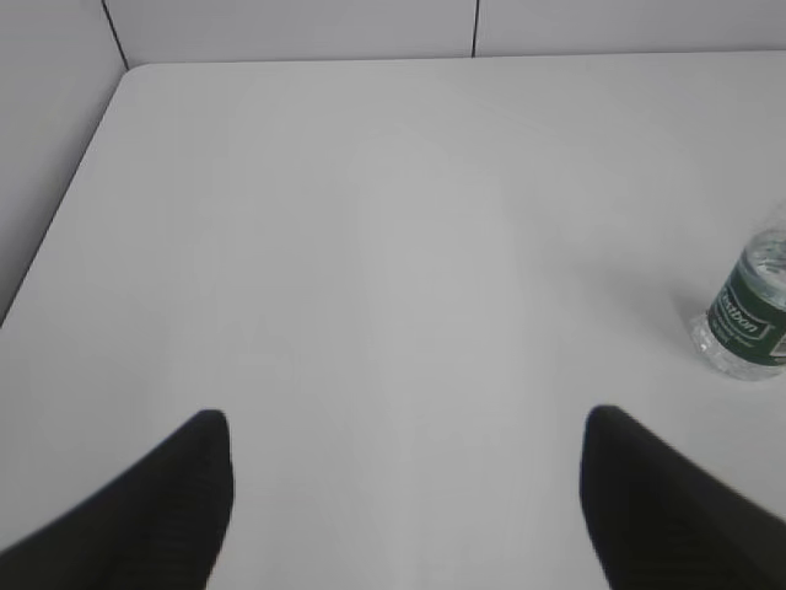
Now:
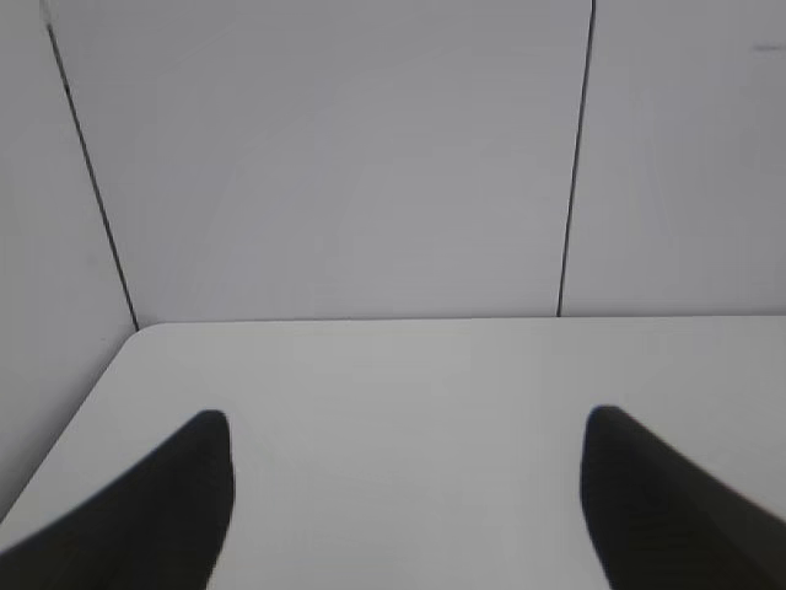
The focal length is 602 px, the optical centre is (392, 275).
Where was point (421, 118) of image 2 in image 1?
out of view
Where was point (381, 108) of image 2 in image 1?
out of view
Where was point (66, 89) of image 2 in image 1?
out of view
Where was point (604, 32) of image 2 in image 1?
out of view
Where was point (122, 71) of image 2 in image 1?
out of view
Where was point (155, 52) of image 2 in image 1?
out of view
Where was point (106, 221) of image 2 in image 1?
out of view
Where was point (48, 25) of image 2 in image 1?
out of view
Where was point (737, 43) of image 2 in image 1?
out of view
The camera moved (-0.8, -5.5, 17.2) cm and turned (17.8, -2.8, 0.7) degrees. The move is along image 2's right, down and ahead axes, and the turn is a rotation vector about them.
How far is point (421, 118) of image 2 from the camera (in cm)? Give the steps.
In image 1: out of view, so can't triangulate
Depth ≈ 54.1 cm
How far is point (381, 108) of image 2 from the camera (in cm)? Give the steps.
In image 1: out of view, so can't triangulate
Depth ≈ 53.9 cm
